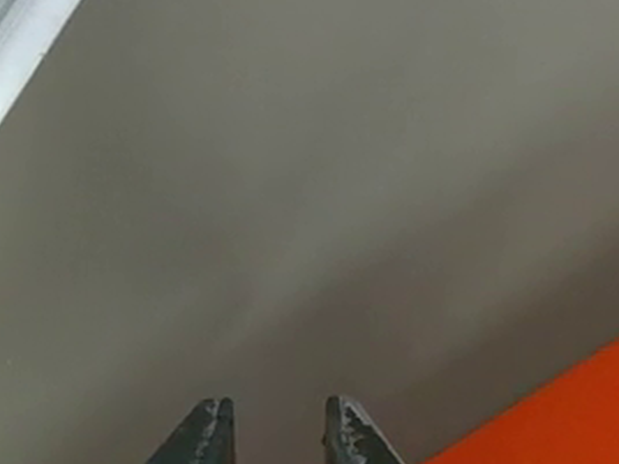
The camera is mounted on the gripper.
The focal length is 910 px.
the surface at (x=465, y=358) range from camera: 18.9 cm
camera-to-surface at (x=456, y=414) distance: 19.0 cm
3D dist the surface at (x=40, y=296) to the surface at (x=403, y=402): 7.7 cm
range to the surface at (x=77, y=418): 17.5 cm
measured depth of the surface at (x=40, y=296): 17.2 cm
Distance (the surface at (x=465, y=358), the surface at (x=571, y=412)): 2.6 cm
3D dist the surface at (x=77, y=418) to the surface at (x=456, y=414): 7.8 cm
